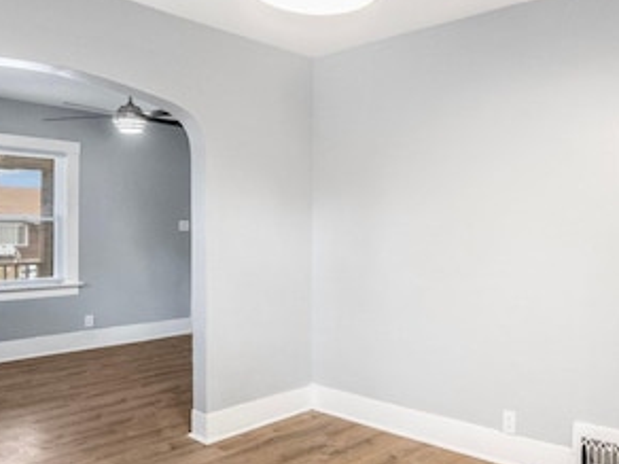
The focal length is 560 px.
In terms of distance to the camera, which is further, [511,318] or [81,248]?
[81,248]

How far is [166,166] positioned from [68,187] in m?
1.15

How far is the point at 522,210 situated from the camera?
2.93 meters

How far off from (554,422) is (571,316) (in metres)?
0.58

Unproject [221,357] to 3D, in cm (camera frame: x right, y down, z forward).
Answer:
(-52, 80, 368)

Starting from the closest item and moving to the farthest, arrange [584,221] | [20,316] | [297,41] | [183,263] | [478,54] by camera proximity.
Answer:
[584,221] < [478,54] < [297,41] < [20,316] < [183,263]

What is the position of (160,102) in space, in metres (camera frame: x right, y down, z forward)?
(-0.84, -0.76, 3.58)

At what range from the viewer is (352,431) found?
3641mm

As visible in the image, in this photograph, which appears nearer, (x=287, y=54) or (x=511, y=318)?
(x=511, y=318)

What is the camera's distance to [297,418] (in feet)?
12.9

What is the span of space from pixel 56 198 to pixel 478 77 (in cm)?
501

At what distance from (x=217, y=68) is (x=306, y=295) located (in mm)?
1641

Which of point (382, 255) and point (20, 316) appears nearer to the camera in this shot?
point (382, 255)

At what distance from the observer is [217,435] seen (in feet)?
11.9

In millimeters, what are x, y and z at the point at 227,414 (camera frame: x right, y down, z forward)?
(-479, 1162, 3680)

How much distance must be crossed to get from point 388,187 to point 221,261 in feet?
3.83

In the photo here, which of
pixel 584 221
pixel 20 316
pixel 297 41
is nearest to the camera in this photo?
pixel 584 221

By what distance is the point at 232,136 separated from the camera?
3.77 metres

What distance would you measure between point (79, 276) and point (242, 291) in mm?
3498

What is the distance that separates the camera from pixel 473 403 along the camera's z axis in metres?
3.15

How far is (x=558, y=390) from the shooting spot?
9.02 ft

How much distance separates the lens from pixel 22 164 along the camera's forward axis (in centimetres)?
646

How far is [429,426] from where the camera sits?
3.37m
